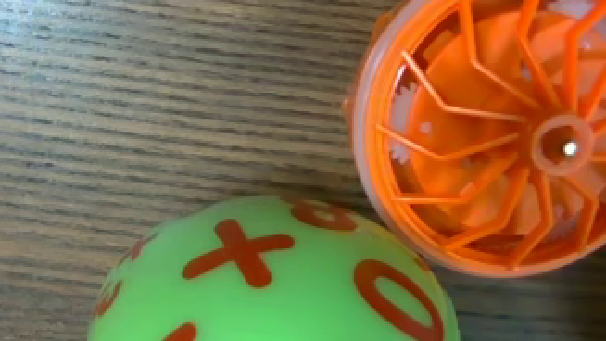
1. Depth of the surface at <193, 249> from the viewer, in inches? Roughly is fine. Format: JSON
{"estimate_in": 3}
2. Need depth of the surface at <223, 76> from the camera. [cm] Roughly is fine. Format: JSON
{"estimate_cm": 12}
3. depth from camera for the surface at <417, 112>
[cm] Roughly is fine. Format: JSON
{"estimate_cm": 9}
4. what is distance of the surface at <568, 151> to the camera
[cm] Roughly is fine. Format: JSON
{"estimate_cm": 9}
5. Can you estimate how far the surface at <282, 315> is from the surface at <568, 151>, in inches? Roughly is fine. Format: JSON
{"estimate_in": 2}
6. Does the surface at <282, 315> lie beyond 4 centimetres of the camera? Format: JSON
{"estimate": true}
